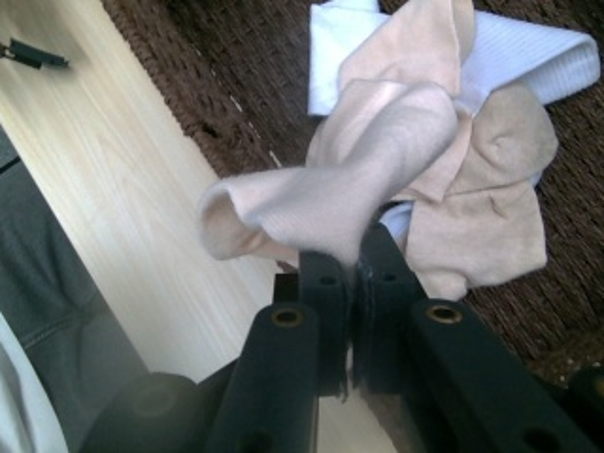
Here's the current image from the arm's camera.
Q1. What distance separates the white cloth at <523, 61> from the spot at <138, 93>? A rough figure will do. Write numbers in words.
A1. twenty-eight centimetres

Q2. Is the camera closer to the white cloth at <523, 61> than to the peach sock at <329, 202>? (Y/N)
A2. N

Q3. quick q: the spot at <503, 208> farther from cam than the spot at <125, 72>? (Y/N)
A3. N

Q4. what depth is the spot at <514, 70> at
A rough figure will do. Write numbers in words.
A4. twenty-five centimetres

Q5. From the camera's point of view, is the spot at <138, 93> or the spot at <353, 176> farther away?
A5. the spot at <138, 93>

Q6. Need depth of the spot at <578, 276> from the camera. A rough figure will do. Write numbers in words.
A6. twenty-eight centimetres

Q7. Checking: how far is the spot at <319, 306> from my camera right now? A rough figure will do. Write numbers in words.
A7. eight centimetres

